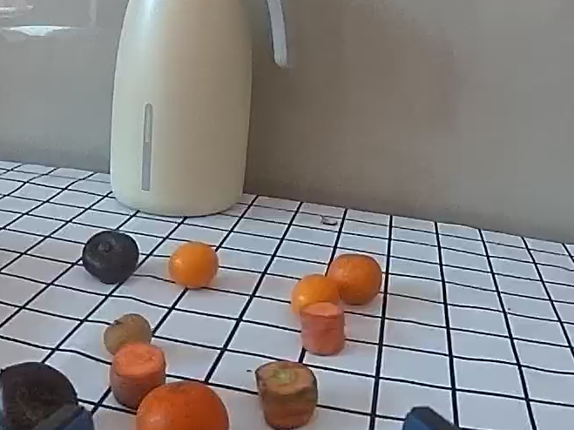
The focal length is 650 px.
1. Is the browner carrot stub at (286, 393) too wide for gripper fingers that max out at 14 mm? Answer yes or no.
Yes.
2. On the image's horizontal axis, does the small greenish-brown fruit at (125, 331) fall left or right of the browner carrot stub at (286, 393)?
left
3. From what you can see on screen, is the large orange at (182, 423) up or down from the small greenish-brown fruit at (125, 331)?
down
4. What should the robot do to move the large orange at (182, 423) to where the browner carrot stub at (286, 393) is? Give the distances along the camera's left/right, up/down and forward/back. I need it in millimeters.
48 right, then 6 up, then 39 forward
